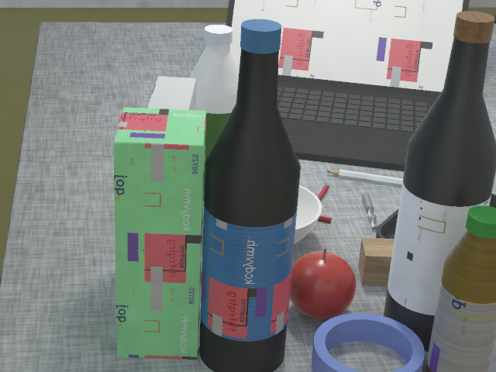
Q1. camera distance: the pencil at (367,177) less than the bottle at (249,218)? Yes or no?
A1. no

Q2. Find the depth of the point at (472,342). Answer in mm.
A2. 758 mm

Q3. what is distance of the cube at (375,261) to the camera
Answer in mm.
A3. 919 mm

